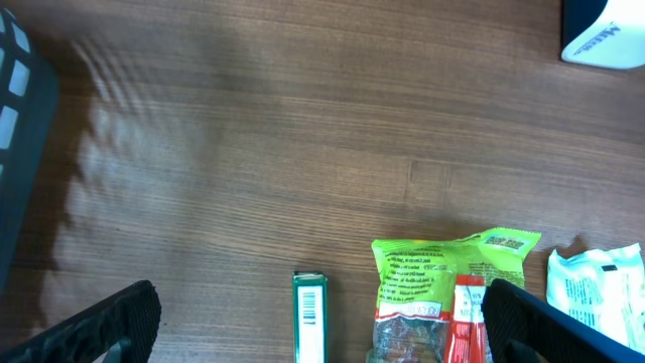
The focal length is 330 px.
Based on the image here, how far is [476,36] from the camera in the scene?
0.309 metres

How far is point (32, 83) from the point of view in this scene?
0.227 metres

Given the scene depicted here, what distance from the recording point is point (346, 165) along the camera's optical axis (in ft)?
0.921

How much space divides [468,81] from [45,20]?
1.214ft

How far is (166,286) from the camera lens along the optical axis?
0.254 metres

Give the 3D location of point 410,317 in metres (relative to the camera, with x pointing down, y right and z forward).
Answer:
(0.101, 0.065, 0.243)

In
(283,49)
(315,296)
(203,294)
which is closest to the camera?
(315,296)

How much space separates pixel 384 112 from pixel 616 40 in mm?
209

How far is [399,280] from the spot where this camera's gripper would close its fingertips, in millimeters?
160

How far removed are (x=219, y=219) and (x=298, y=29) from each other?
7.08 inches

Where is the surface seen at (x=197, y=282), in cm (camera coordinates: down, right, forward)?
(7.9, -10.0, 25.7)

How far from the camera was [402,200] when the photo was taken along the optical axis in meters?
0.282

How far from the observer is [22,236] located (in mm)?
248

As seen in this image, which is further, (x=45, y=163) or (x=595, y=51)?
(x=595, y=51)

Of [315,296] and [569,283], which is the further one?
[569,283]

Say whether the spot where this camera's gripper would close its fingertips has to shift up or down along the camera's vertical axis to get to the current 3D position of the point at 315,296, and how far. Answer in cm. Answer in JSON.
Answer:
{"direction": "down", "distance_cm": 4.7}

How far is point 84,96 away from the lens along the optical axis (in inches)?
10.47

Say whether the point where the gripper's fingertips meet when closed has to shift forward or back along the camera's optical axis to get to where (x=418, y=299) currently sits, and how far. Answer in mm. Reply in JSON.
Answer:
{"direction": "forward", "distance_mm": 146}

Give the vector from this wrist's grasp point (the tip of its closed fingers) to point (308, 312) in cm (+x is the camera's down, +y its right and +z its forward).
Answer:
(5.7, -0.9, 13.4)

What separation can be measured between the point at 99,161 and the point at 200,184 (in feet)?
0.268

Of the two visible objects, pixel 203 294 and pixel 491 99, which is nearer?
pixel 203 294

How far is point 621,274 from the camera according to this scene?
0.843ft

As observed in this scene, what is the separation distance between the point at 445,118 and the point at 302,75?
0.440 feet

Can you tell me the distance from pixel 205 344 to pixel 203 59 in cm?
23.3

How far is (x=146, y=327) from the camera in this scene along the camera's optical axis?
0.291ft

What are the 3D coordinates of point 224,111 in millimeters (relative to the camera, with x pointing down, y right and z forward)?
(-60, -84, 276)

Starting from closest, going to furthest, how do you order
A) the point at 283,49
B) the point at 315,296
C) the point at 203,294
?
the point at 315,296, the point at 203,294, the point at 283,49
